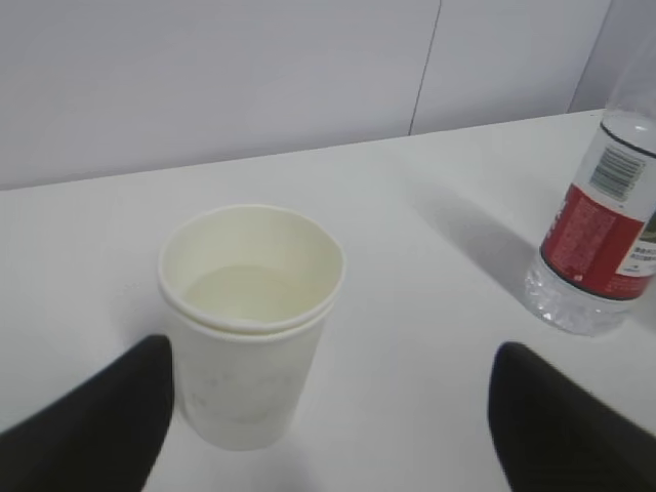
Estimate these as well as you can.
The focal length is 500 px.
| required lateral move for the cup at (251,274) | Left. |
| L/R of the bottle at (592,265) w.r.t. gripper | Right. |
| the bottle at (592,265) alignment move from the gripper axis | Right: 0.144 m, down: 0.048 m. |
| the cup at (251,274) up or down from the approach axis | Down. |
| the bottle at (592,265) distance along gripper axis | 0.156 m. |
